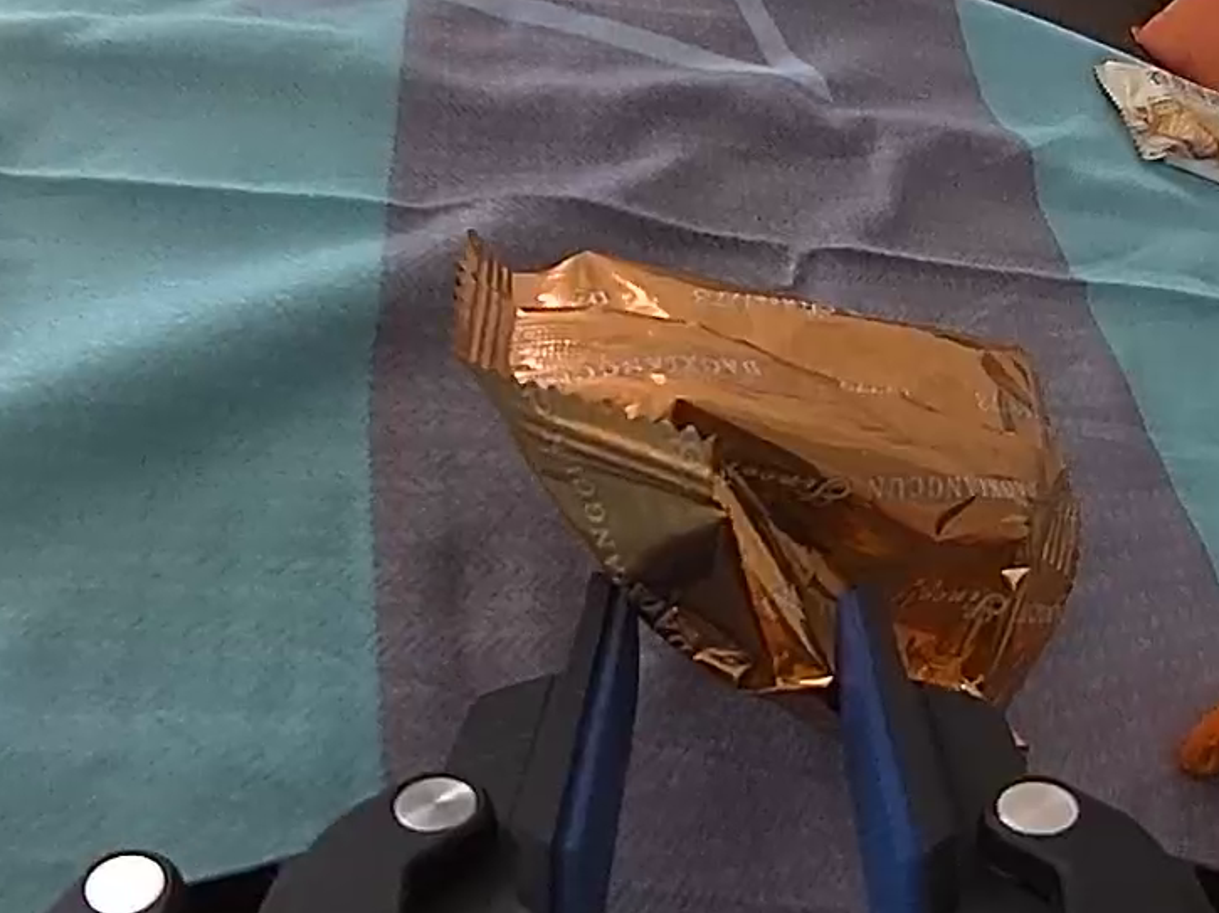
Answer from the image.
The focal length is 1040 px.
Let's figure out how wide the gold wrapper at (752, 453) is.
5.1 cm
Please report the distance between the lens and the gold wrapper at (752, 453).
12.2 cm
